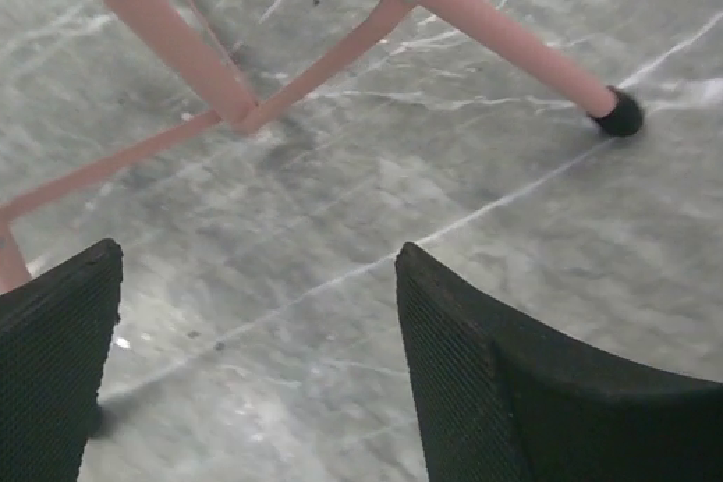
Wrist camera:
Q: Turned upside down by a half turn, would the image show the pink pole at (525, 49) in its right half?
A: no
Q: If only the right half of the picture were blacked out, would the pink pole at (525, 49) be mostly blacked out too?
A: yes
